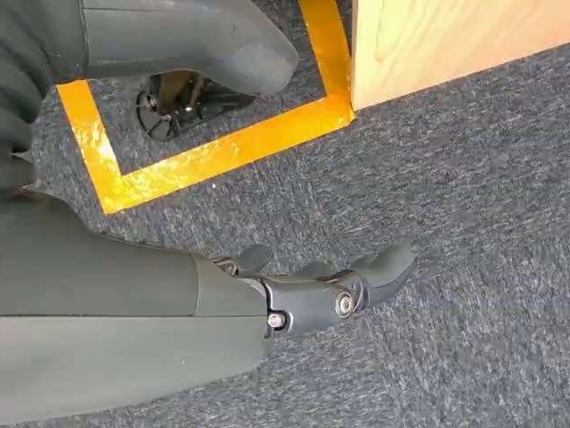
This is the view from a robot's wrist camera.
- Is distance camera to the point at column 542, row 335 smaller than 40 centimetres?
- no
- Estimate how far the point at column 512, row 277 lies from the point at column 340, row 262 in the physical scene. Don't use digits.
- twenty-six centimetres
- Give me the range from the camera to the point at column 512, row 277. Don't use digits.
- fifty-seven centimetres
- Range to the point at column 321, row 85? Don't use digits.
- fifty-nine centimetres
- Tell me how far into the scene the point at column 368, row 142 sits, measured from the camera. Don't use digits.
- fifty-eight centimetres
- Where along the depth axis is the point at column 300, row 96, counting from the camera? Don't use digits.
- fifty-nine centimetres
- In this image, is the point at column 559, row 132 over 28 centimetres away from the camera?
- yes
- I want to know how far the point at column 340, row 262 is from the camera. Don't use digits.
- sixty-one centimetres
